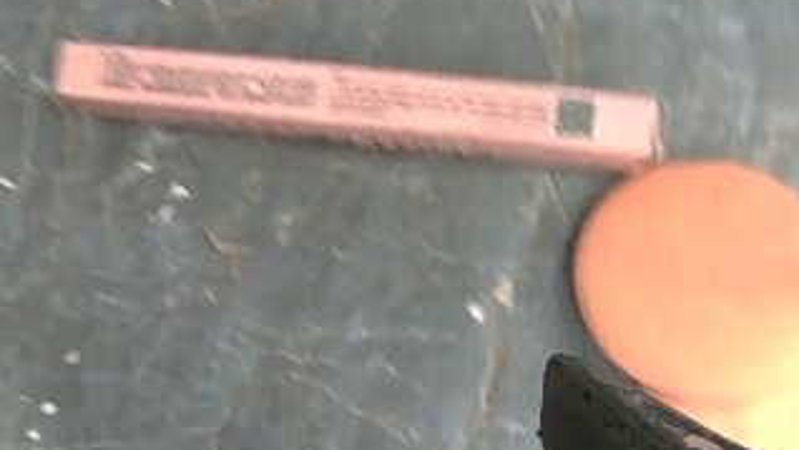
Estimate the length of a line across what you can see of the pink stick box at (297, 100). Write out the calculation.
Actual size ≈ 13.0 cm
Endpoints: (57, 77), (662, 135)
Size in the image = √((662 − 57)² + (135 − 77)²) = 608 px
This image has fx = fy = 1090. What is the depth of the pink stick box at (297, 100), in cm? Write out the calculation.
Depth = focal length × actual size ÷ size in the image = 1090 × 13.0 ÷ 608 = 23.3 cm
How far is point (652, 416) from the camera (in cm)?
11.6
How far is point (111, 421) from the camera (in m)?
0.260
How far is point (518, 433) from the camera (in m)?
0.246
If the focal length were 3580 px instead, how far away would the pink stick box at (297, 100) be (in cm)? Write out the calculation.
Depth = focal length × actual size ÷ size in the image = 3580 × 13.0 ÷ 608 = 76.5 cm
